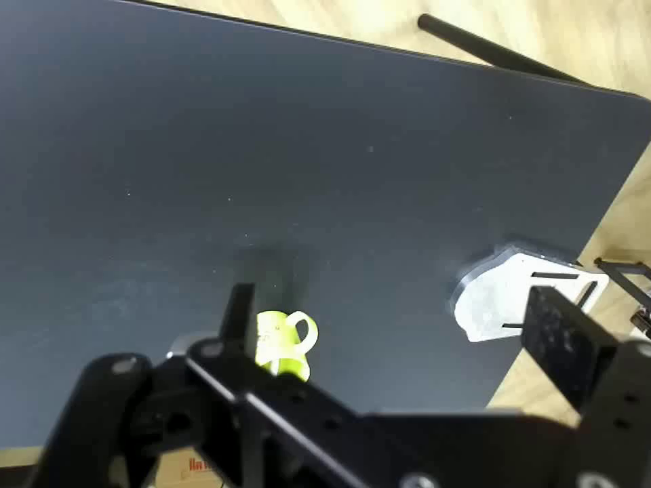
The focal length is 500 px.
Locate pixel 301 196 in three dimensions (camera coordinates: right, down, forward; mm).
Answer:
(-32, -62, 657)

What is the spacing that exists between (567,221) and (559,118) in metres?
0.19

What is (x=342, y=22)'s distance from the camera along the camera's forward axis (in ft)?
4.33

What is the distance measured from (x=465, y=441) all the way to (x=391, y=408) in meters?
0.94

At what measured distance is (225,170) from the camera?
0.61m

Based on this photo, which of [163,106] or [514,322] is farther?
[514,322]

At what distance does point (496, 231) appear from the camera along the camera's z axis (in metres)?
0.79

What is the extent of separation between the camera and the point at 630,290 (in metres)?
1.94

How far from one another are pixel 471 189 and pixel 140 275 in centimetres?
47.9

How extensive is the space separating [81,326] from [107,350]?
0.06 meters

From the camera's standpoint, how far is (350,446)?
78 millimetres

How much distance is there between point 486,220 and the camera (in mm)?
767

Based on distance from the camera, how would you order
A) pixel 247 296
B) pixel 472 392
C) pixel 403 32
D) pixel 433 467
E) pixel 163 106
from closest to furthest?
pixel 433 467 < pixel 247 296 < pixel 163 106 < pixel 472 392 < pixel 403 32

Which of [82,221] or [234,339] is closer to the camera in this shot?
[234,339]

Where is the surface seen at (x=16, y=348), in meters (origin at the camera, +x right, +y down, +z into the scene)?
(-0.431, 0.146, 0.674)

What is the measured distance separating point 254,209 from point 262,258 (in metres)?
0.08

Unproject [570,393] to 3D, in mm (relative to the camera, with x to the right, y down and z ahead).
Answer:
(66, 40, 137)

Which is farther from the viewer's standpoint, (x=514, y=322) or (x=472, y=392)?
(x=472, y=392)

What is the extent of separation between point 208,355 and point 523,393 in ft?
9.28

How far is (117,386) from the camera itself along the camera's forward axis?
9.8 centimetres

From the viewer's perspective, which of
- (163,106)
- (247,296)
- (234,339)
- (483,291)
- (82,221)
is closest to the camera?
(234,339)

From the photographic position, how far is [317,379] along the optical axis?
874mm

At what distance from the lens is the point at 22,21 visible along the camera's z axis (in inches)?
18.33
